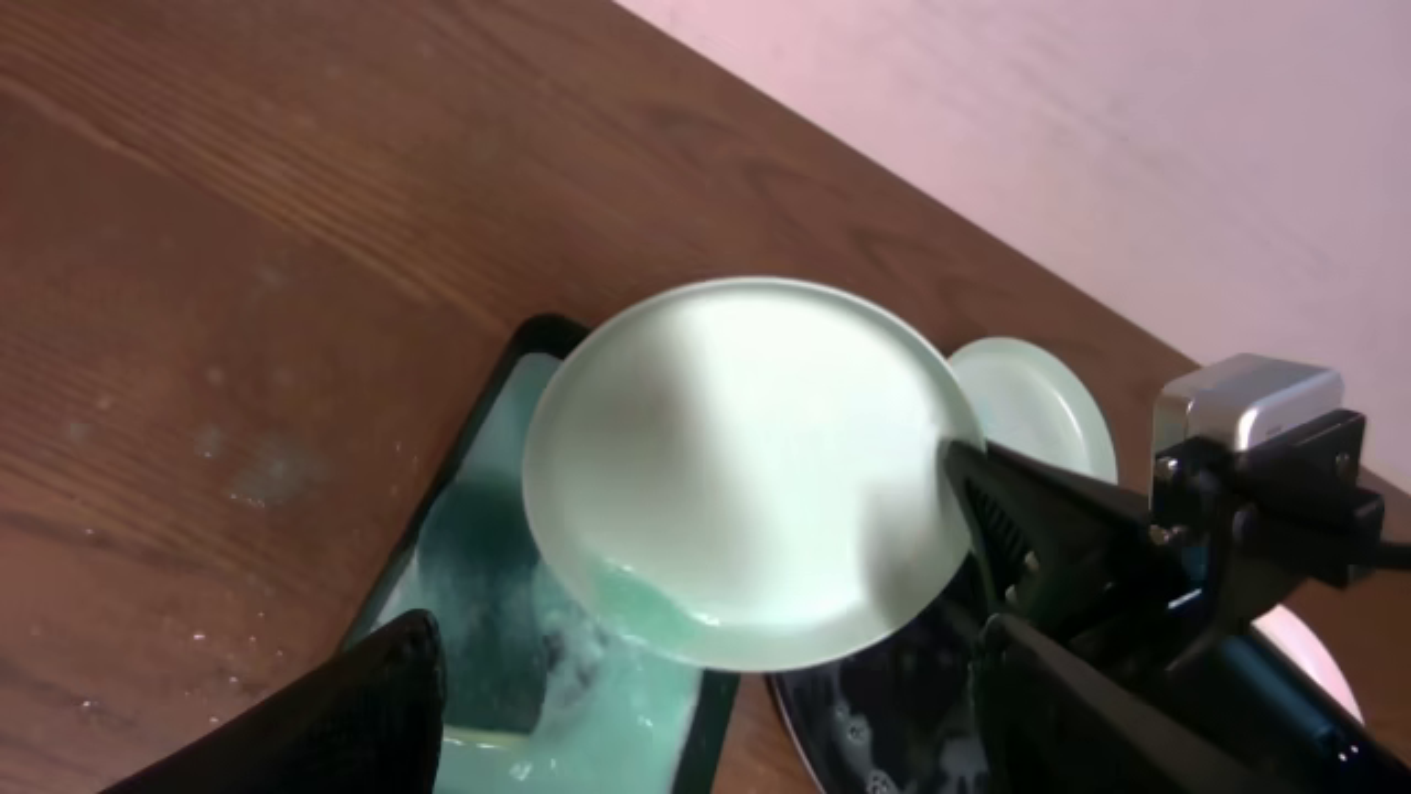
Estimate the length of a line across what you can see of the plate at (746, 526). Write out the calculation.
True span ≈ 16.3 cm
Opposite edges: (725, 669), (775, 279)
Span in the image = √((775 - 725)² + (669 - 279)²) = 393 px
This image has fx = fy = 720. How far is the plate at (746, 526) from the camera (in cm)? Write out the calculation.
Depth = focal length · true span / span in the image = 720 · 16.3 / 393 = 29.9 cm
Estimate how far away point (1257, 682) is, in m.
0.195
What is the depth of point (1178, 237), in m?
0.645
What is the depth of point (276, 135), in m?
0.434
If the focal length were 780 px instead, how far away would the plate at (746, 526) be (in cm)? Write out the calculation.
Depth = focal length · true span / span in the image = 780 · 16.3 / 393 = 32.4 cm
